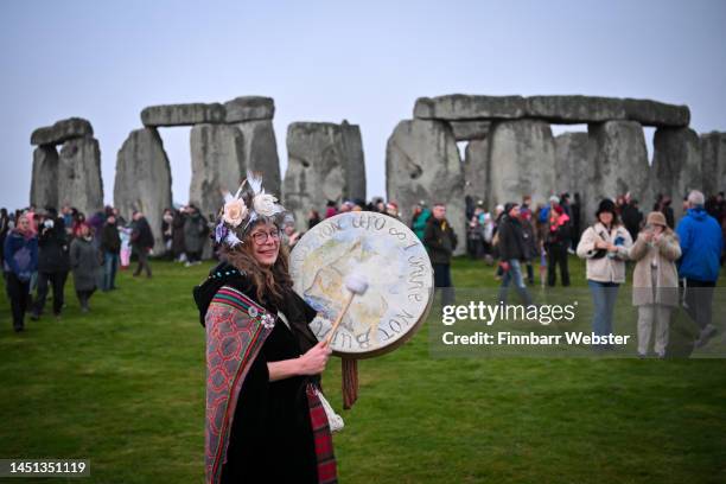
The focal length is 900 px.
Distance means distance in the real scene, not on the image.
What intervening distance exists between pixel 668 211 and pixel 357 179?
10836 mm

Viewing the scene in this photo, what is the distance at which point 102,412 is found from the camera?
8.33m

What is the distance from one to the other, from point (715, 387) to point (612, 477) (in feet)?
10.5

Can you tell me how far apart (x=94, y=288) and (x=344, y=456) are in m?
9.33

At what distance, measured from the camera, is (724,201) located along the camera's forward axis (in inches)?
907

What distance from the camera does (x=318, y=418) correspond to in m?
4.20

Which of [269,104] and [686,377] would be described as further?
[269,104]

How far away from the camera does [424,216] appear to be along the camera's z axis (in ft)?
53.3

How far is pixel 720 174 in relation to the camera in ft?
104

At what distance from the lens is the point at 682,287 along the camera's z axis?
12930mm

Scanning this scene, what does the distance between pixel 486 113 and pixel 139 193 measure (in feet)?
36.6

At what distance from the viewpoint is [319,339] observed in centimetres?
443

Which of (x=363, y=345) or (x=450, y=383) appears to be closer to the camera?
(x=363, y=345)

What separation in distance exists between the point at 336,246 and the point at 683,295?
802 cm

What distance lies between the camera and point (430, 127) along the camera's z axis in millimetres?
24891

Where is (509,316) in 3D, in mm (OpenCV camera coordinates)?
(2195, 1111, 13492)

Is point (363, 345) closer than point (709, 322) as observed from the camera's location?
Yes

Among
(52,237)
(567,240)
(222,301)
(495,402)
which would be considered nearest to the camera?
(222,301)

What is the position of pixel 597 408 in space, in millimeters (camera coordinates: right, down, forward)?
(2124, 1511, 8164)

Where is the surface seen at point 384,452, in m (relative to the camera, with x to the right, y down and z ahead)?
(0.17, 1.63, 6.97)

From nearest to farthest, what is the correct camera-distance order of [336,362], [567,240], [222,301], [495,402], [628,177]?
1. [222,301]
2. [495,402]
3. [336,362]
4. [567,240]
5. [628,177]

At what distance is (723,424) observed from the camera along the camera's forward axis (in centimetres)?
759

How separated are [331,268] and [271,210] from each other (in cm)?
50
